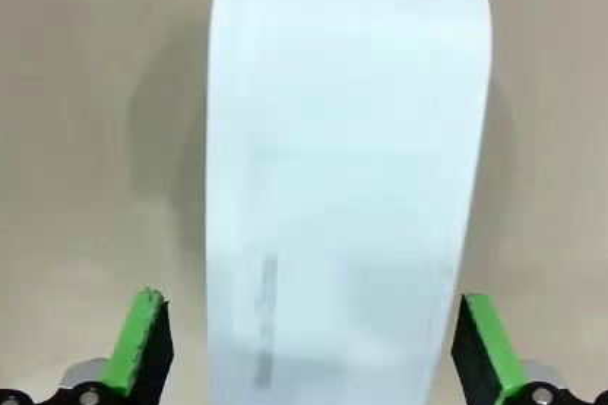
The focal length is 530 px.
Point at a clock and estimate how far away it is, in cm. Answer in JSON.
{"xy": [338, 203], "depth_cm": 8.5}
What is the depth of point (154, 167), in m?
0.163
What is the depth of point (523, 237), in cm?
16.5
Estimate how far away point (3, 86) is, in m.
0.157
